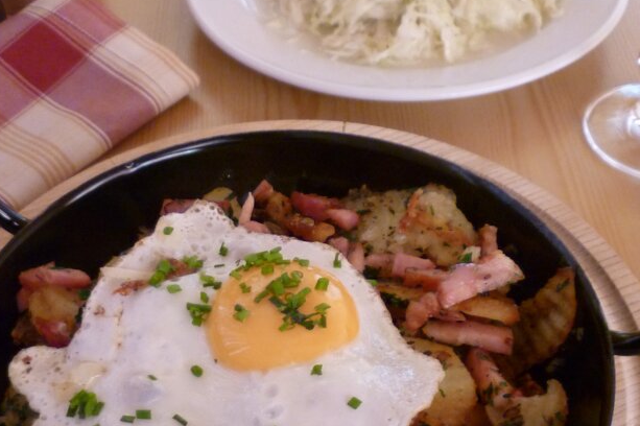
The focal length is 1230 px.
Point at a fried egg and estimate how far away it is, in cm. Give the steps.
Pixel: (226, 415)
Edge pixels: (38, 418), (429, 402)
Apparent size = sqrt((429 - 38)^2 + (418 - 402)^2) = 391 px
Physical size ≈ 11.8 cm
Distance from the camera = focal length * physical size / apparent size = 1230 * 11.8 / 391 = 37.1 cm
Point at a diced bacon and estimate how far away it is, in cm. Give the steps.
Pixel: (471, 335)
Edge pixels: (423, 328), (512, 340)
Apparent size = sqrt((512 - 423)^2 + (340 - 328)^2) = 90 px
Physical size ≈ 2.9 cm
Distance from the camera = focal length * physical size / apparent size = 1230 * 2.9 / 90 = 39.6 cm
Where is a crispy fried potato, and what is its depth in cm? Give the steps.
Pixel: (412, 222)
Edge pixels: (345, 205), (477, 236)
Apparent size = sqrt((477 - 345)^2 + (236 - 205)^2) = 136 px
Physical size ≈ 4.7 cm
Distance from the camera = focal length * physical size / apparent size = 1230 * 4.7 / 136 = 42.5 cm
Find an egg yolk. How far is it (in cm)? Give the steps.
Pixel: (280, 316)
Edge pixels: (206, 328), (355, 305)
Apparent size = sqrt((355 - 206)^2 + (328 - 305)^2) = 151 px
Physical size ≈ 4.7 cm
Distance from the camera = focal length * physical size / apparent size = 1230 * 4.7 / 151 = 38.3 cm
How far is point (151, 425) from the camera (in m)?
0.37
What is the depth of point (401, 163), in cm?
42.7
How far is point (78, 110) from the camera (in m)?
0.53
